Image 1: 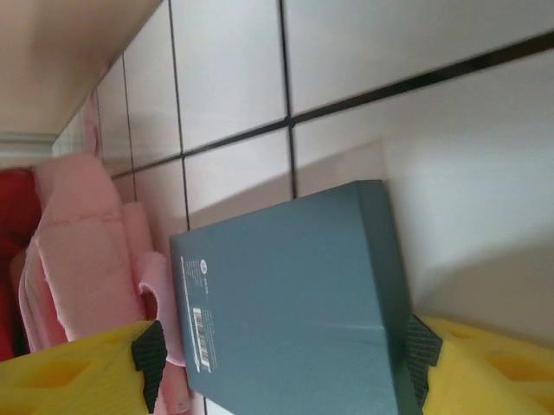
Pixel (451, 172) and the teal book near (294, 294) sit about 61 millimeters from each other.
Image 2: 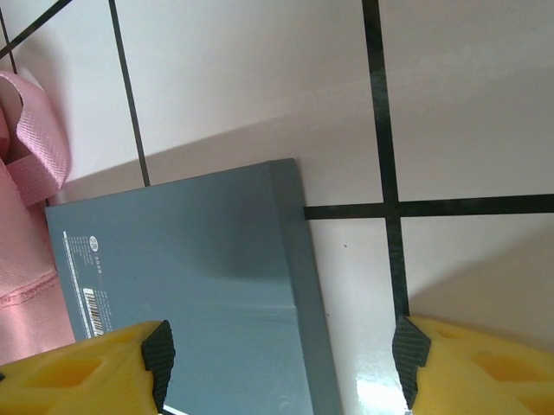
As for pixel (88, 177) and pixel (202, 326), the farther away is pixel (88, 177).
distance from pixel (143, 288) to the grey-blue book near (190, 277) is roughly 30 millimeters
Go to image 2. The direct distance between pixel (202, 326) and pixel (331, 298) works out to 47 millimeters.
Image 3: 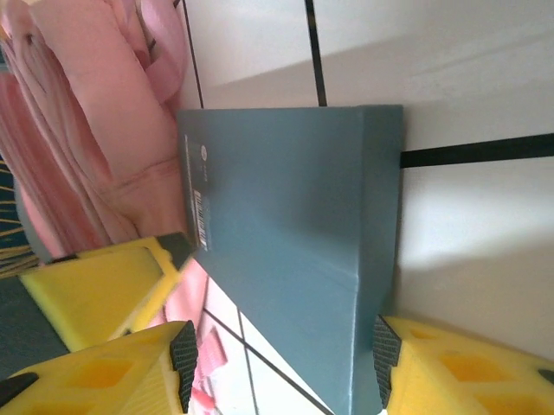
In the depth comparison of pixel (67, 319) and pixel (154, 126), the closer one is pixel (67, 319).
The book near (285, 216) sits 108 millimeters from the camera.
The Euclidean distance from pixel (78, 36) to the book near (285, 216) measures 170 millimeters.
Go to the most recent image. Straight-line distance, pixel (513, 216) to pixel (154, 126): 197 millimeters.
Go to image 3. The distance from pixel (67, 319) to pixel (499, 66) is 130 millimeters.
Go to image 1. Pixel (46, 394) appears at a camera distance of 58 millimeters.
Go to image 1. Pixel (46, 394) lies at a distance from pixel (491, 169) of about 103 millimeters.
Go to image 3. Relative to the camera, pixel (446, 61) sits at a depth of 70 millimeters.
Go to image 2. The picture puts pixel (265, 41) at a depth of 99 millimeters.
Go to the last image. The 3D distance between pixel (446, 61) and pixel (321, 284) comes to 63 millimeters.
